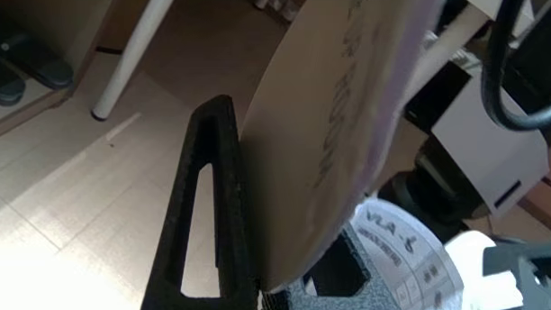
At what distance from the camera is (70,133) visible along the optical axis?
1.223 meters

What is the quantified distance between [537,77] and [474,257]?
0.878ft

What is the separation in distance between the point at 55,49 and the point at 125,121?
23.8 centimetres

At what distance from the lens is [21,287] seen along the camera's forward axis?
953 mm

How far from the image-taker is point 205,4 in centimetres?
191.0

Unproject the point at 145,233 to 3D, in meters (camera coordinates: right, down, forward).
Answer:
(-0.272, 0.165, 1.197)

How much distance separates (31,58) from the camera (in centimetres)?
116.5

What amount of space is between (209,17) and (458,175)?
4.812 feet

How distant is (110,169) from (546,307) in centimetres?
109.4

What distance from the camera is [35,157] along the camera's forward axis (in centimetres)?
112.9

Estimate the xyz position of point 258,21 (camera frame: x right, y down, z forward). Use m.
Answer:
(-0.064, -0.467, 2.067)

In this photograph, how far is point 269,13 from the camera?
7.128ft

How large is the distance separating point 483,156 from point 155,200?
875 mm

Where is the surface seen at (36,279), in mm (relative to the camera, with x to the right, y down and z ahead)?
(-419, 220, 981)

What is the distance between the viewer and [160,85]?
59.55 inches

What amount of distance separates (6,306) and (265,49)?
128.9 cm

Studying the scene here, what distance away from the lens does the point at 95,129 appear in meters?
1.277

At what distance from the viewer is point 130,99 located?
1407 millimetres
